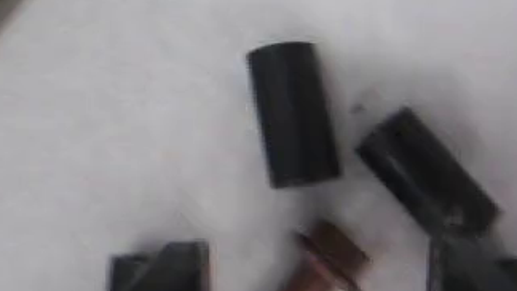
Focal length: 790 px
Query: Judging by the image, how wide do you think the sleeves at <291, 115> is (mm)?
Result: roughly 20mm
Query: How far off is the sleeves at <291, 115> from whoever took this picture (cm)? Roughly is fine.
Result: roughly 21cm
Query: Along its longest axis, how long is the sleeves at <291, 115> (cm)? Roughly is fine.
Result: roughly 4cm
